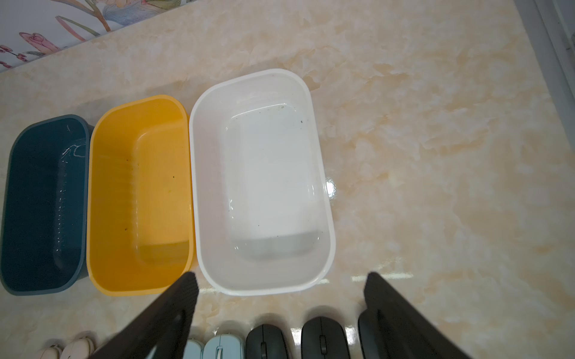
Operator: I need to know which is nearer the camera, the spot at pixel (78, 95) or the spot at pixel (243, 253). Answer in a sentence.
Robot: The spot at pixel (243, 253) sits closer.
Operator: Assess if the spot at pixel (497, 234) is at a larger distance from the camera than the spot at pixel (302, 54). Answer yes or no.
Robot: no
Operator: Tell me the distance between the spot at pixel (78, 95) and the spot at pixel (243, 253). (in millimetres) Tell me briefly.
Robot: Approximately 452 millimeters.
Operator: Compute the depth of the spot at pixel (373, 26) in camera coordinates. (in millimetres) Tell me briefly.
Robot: Roughly 301 millimeters from the viewpoint.
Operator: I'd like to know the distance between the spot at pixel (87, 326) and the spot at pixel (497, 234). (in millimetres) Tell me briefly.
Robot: About 607 millimeters apart.
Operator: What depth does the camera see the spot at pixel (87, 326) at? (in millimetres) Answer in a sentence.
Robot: Its depth is about 331 millimeters.
